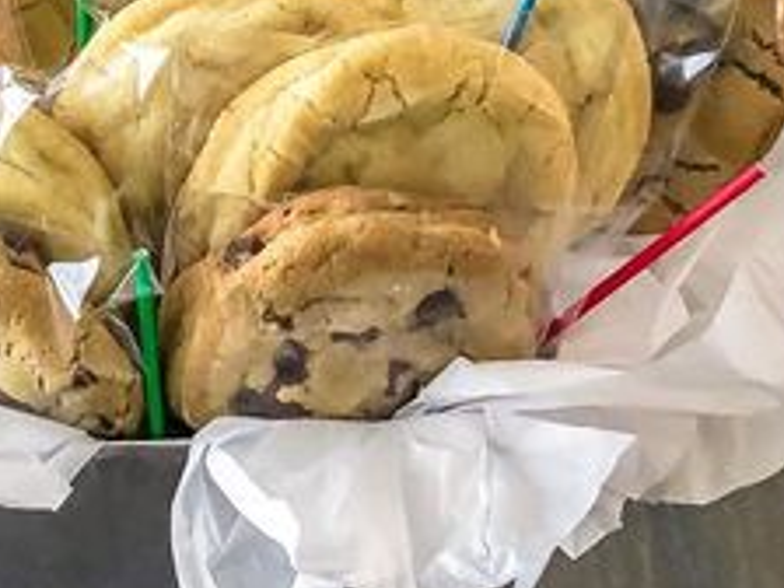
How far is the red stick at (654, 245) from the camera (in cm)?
67.6
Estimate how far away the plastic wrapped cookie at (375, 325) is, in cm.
58.8
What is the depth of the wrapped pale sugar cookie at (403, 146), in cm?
61.2
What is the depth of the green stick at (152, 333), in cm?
60.9
